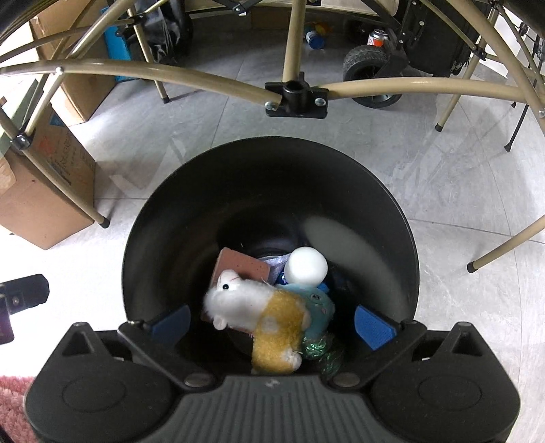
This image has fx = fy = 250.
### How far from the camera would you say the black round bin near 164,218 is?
8.1 inches.

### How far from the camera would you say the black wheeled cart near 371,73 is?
20.1 inches.

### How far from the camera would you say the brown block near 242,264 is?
13.2 inches.

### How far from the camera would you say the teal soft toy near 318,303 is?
12.3 inches.

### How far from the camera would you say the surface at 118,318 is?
16.6 inches.

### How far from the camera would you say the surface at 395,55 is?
16.7 inches.

